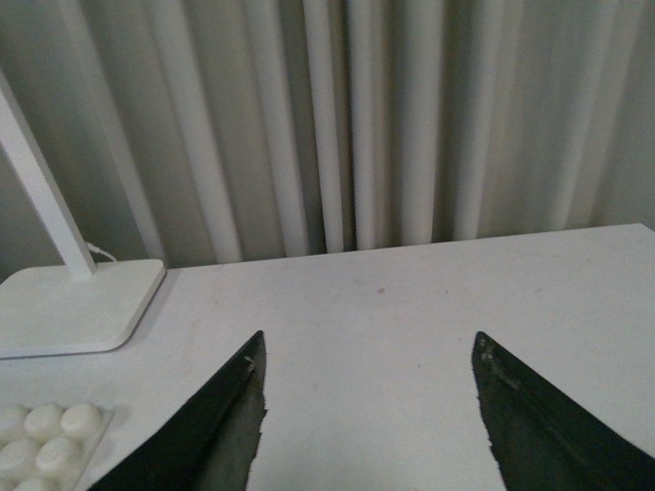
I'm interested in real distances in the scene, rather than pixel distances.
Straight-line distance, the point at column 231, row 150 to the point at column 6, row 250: 38.1 centimeters.
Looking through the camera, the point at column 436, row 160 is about 53.3 centimeters away.
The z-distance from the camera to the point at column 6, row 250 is 60.6 centimeters.
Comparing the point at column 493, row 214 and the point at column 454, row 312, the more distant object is the point at column 493, row 214.
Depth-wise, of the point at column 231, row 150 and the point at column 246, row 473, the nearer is the point at column 246, row 473.
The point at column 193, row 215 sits 60.3 centimeters from the camera.
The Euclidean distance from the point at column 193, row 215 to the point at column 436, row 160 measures 35.4 centimeters.
